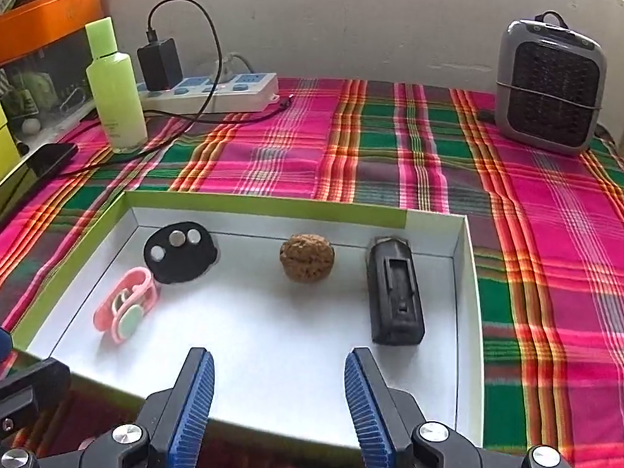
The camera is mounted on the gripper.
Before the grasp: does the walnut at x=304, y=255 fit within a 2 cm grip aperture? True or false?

false

